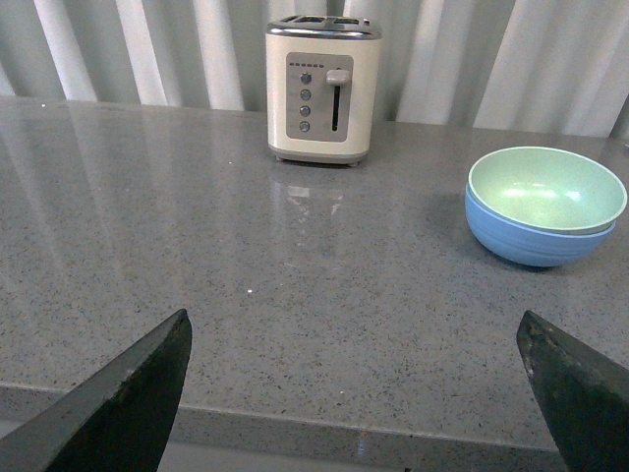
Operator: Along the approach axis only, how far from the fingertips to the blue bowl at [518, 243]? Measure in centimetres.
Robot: 23.0 centimetres
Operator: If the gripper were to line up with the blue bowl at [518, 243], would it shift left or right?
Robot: Right
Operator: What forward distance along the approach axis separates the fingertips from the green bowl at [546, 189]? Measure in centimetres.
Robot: 32.2 centimetres
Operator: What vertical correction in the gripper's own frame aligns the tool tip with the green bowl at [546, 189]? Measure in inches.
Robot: Down by 3.7 inches
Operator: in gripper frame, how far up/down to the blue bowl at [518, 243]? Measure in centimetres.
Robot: Down by 11.0 centimetres
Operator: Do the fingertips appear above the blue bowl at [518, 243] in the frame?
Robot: No
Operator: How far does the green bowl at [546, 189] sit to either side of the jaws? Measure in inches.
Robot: Right by 9.8 inches
